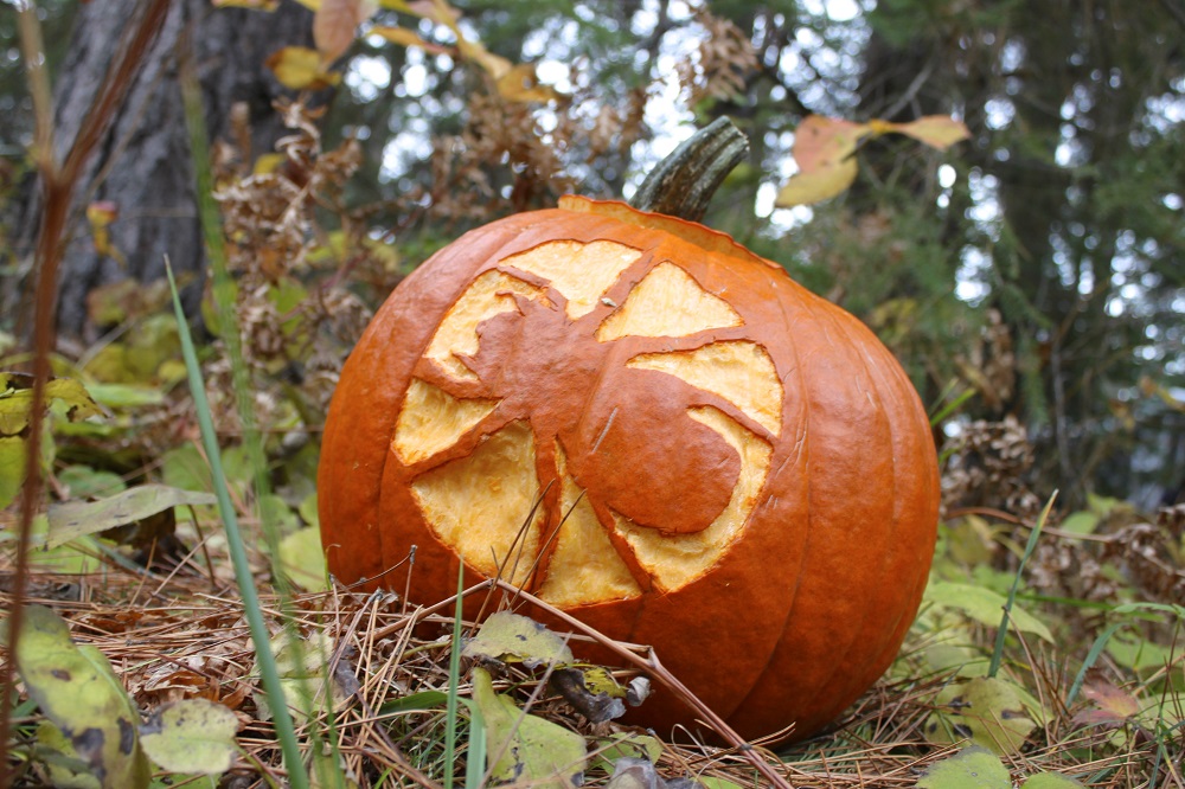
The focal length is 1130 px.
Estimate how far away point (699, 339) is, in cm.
53.4
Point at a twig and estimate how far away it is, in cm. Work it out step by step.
Location: (660, 677)
Edge pixels: (499, 579), (790, 786)
Span in the image = sqrt((790 - 499)^2 + (786 - 579)^2) = 357 px
Physical span: about 14.5 cm
Depth = focal length * physical span / span in the image = 1130 * 14.5 / 357 = 45.9 cm
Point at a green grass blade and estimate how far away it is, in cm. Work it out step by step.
Location: (239, 552)
Edge pixels: (165, 264), (300, 787)
Span in the image = sqrt((300 - 165)^2 + (787 - 264)^2) = 540 px
Physical span: about 16.8 cm
Depth = focal length * physical span / span in the image = 1130 * 16.8 / 540 = 35.2 cm
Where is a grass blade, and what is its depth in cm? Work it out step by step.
Location: (1016, 585)
Edge pixels: (990, 675), (1056, 491)
Span in the image = sqrt((1056 - 990)^2 + (675 - 491)^2) = 195 px
Physical span: about 10.2 cm
Depth = focal length * physical span / span in the image = 1130 * 10.2 / 195 = 59.1 cm
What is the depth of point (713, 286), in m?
0.559
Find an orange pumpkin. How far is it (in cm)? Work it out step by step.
Location: (641, 454)
Edge pixels: (362, 340), (926, 572)
Span in the image = sqrt((926 - 362)^2 + (572 - 340)^2) = 610 px
Physical span: about 28.7 cm
Depth = focal length * physical span / span in the image = 1130 * 28.7 / 610 = 53.2 cm
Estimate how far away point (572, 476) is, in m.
0.509
